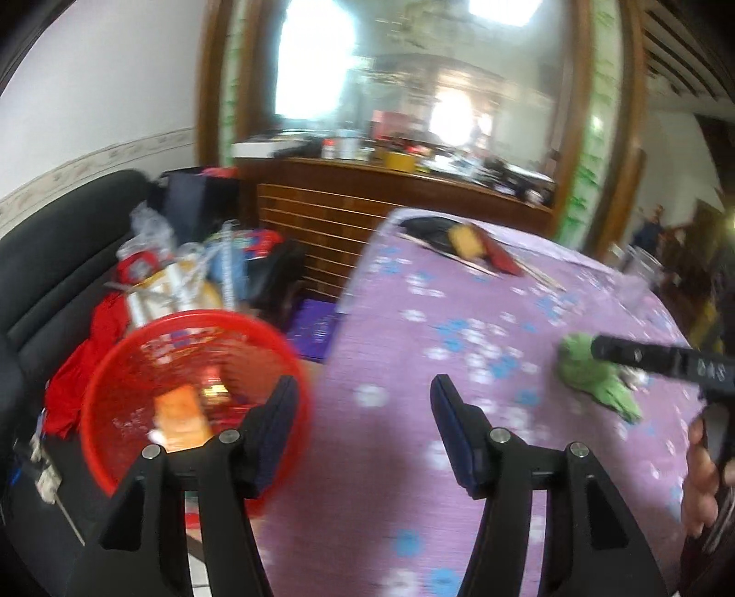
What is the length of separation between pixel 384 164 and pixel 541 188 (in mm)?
552

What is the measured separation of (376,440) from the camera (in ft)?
0.690

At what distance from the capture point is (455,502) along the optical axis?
0.557ft

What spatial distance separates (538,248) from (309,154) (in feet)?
2.655

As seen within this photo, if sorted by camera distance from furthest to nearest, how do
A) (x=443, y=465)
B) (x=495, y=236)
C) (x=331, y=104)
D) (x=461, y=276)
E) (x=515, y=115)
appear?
(x=331, y=104)
(x=515, y=115)
(x=495, y=236)
(x=461, y=276)
(x=443, y=465)

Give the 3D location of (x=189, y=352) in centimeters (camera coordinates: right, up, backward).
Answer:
(-18.6, -4.8, -25.4)

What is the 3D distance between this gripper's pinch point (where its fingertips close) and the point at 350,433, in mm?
107

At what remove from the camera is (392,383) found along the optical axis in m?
0.260

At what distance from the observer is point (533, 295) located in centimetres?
43.7

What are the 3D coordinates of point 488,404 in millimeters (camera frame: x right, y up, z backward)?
(122, -97, -250)

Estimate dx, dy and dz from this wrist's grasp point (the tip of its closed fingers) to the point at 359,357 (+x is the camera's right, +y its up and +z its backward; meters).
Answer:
(-0.006, -0.016, -0.154)

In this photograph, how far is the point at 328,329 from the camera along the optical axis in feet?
3.357

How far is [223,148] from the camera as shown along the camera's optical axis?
3.529ft

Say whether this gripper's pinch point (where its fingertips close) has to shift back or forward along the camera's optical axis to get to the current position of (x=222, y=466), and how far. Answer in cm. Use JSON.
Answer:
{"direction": "back", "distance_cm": 7.2}

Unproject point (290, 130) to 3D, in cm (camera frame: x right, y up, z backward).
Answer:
(-31.2, 73.3, -97.9)

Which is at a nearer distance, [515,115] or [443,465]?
[443,465]

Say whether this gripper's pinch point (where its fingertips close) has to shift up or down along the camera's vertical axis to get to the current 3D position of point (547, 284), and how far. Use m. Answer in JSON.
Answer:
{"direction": "up", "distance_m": 0.081}

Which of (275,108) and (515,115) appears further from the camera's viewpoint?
(275,108)

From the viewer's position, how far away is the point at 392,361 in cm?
28.5

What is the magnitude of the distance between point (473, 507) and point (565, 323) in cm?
34.8

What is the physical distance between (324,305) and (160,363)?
2.971 ft

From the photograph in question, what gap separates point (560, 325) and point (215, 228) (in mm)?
1128

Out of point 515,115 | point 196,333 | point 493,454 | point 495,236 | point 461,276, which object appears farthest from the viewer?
point 515,115

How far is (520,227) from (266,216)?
0.958m

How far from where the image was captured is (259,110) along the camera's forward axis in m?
0.917

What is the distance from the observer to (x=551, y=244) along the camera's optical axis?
2.097ft
